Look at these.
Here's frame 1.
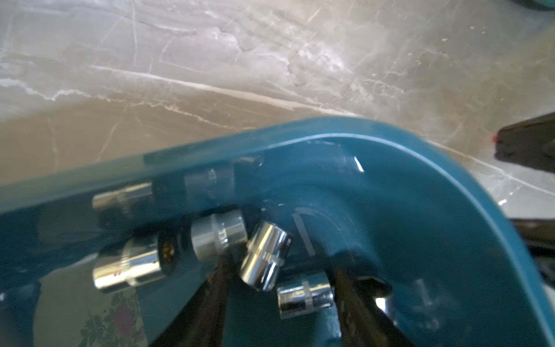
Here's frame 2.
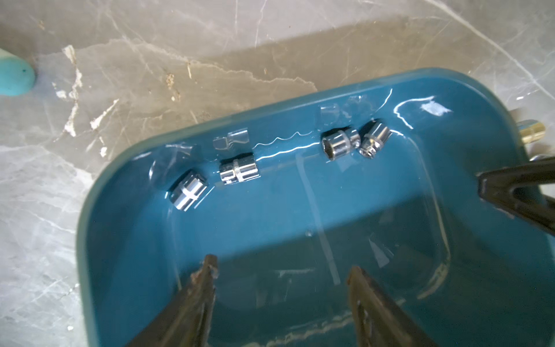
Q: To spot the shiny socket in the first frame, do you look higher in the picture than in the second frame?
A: no
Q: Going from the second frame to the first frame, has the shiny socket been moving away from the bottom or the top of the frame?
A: the top
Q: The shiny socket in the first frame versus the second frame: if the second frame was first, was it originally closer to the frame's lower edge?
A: no
